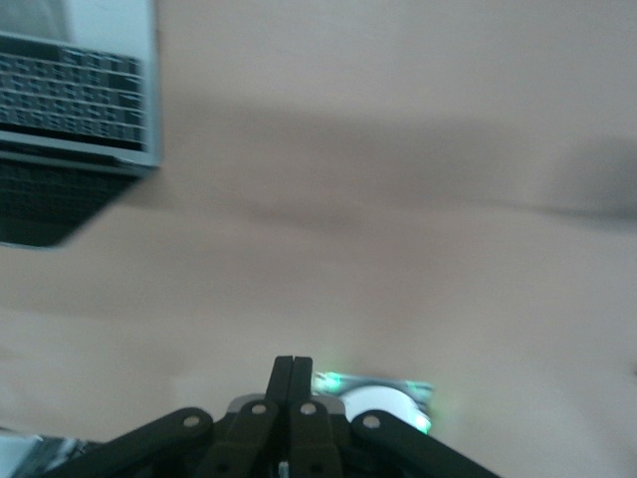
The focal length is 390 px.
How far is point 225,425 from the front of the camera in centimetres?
11.5

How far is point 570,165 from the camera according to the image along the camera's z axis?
47.1 cm

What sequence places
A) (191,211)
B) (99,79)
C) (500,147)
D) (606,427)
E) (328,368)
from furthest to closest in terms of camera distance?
(606,427)
(328,368)
(191,211)
(500,147)
(99,79)

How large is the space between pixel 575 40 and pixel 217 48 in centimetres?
38.3

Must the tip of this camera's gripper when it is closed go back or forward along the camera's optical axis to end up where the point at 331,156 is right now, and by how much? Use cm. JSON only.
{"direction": "forward", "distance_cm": 30.4}

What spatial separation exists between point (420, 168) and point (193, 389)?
1.721 ft

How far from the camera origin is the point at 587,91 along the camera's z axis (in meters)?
0.431

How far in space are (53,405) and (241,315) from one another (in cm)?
42.0

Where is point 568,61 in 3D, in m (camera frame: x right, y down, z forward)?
(0.271, -0.196, 0.416)

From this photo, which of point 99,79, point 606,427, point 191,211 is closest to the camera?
point 99,79

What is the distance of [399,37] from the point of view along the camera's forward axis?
40.7 cm

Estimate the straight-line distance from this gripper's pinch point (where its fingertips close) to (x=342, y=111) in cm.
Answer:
35.0

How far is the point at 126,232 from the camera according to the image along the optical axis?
1.703 feet

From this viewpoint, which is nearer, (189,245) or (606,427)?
(189,245)

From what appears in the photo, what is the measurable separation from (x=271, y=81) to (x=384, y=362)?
459mm

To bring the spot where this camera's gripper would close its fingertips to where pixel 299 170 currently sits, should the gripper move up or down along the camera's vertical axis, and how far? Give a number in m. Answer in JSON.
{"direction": "up", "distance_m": 0.146}

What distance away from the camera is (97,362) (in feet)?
2.086

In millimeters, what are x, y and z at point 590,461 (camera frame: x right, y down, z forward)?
(532, 436, 754)

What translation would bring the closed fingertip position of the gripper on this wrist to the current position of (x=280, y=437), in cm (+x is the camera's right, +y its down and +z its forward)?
(-0.2, 0.3, -4.2)

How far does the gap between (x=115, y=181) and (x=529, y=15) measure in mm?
482

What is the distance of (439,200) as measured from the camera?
49.4cm

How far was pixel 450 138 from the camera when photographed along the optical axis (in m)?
0.457

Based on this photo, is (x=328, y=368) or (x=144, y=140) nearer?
(x=144, y=140)

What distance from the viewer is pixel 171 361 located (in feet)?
2.078

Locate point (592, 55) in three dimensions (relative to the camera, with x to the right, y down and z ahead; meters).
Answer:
(0.294, -0.201, 0.414)

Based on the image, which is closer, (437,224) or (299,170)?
(299,170)

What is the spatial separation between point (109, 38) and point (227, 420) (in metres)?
0.434
